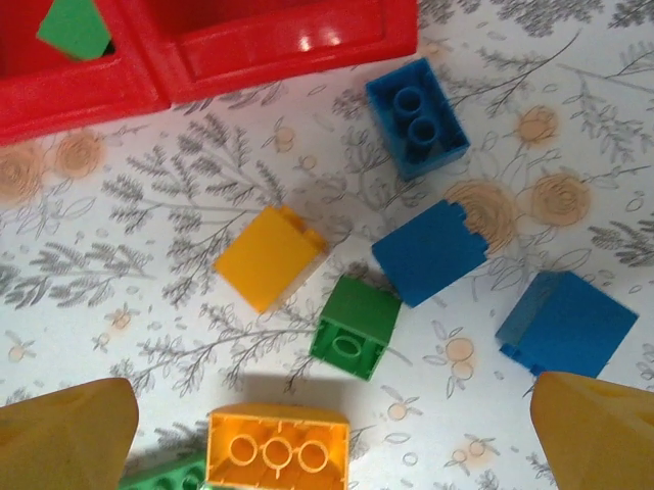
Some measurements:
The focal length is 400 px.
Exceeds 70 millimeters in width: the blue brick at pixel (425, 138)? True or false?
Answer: false
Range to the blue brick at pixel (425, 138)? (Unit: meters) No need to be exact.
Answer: 0.19 meters
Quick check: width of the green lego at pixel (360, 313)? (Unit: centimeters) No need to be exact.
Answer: 3 centimeters
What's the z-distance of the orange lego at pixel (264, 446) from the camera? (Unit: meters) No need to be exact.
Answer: 0.18 meters
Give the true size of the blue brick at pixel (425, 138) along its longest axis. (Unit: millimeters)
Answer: 50 millimeters
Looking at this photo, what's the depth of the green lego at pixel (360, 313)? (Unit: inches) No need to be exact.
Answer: 7 inches
